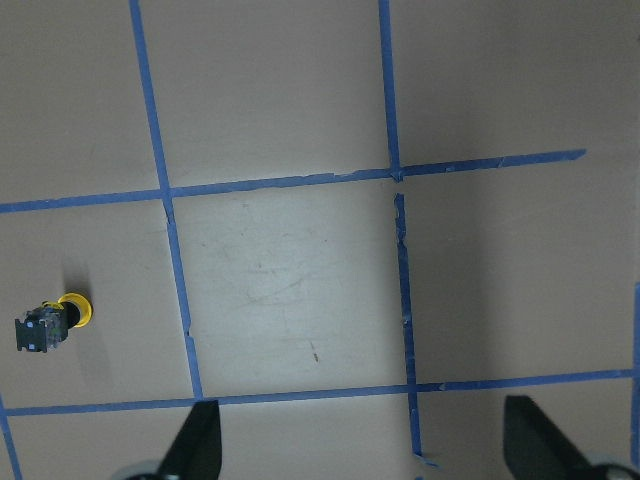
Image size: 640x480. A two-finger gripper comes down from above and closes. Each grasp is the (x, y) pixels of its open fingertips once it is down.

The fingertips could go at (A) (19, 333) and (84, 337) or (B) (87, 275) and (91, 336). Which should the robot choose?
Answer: A

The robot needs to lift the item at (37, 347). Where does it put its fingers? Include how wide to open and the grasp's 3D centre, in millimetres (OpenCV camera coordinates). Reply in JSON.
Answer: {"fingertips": [[36, 297], [74, 344]], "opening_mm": 61, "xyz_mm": [-272, 81, 471]}

